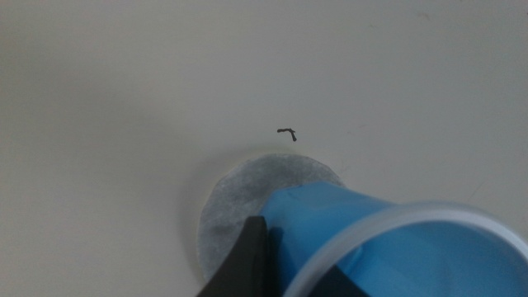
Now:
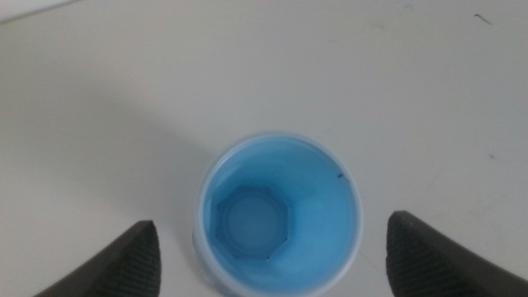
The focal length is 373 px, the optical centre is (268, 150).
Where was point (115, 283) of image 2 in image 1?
on the gripper
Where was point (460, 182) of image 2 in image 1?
[505, 193]
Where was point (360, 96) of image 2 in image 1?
[401, 84]
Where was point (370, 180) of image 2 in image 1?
[406, 181]
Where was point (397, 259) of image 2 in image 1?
on the gripper
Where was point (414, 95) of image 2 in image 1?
[461, 90]
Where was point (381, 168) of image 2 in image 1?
[419, 169]
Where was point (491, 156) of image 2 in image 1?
out of view
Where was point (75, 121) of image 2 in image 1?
[74, 82]
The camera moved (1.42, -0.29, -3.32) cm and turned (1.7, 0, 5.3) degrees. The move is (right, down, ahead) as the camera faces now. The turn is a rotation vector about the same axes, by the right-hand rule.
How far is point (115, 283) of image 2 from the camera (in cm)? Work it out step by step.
In image 1: it moves with the camera, so can't triangulate
Depth ≈ 8.7 cm
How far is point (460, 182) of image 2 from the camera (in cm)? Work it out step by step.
In image 1: (505, 193)
Lens distortion: small
Corrected for the turn = (505, 193) rotated by (-1.7, 0, -5.3) degrees = (509, 182)
Disparity in x = 509 − 460 = 49 px
Pixels from centre = 509 − 268 = 241 px
Depth = (focal length × move right − pixels from centre × move ahead) / disparity = (373 × 1.42 − 241 × (-3.32)) / 49 = (529.66 − (-800.12)) / 49 = 1329.78 / 49 = 27.1 cm
